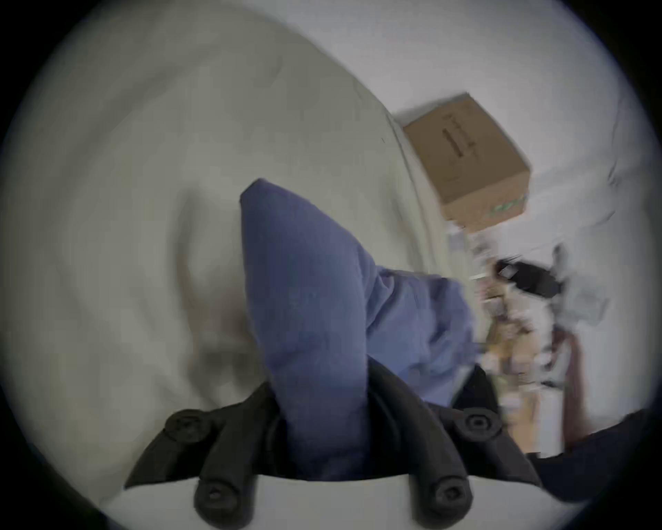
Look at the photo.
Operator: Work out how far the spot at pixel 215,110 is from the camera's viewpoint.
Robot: Approximately 111 millimetres.
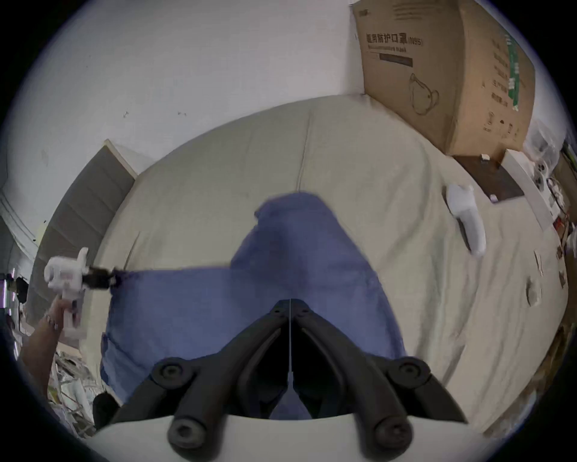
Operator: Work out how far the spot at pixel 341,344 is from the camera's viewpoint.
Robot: Approximately 60 millimetres.
